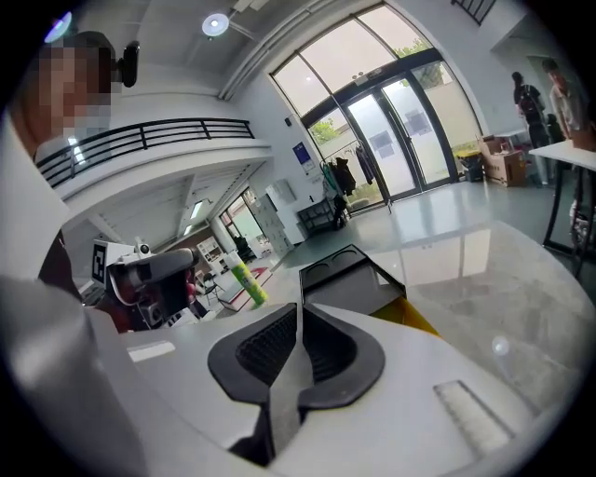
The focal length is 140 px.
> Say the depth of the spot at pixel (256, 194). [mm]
4203
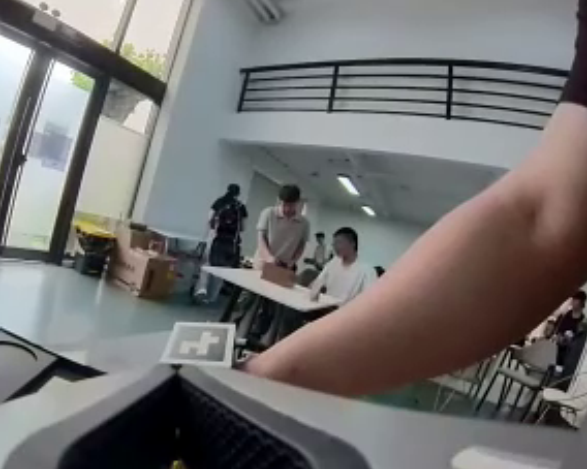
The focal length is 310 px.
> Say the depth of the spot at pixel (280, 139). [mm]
4386
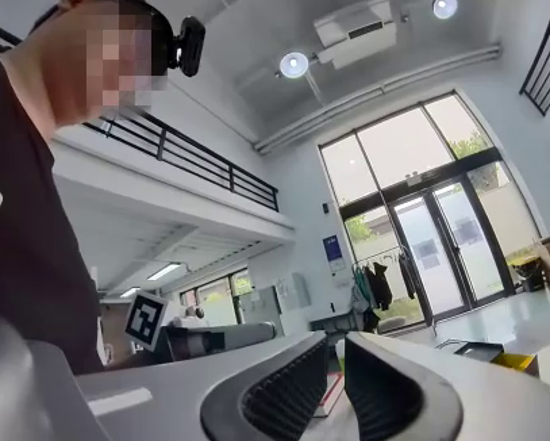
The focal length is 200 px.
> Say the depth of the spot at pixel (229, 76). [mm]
4162
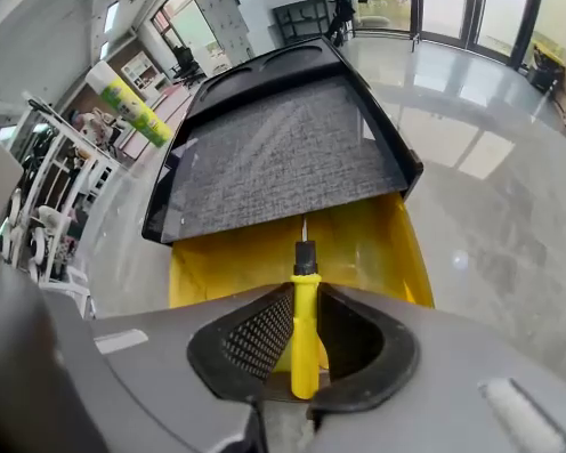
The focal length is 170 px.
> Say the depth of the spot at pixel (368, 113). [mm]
106
